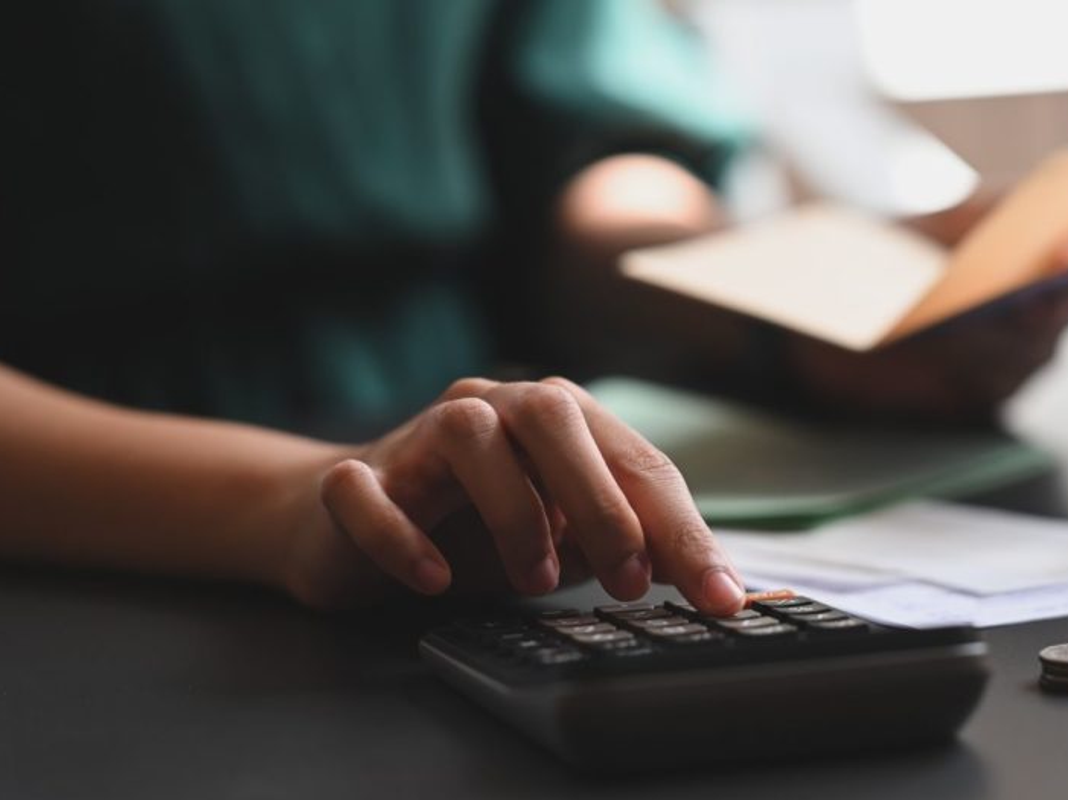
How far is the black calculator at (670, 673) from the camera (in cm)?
81.2
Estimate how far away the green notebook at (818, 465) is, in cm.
123.6
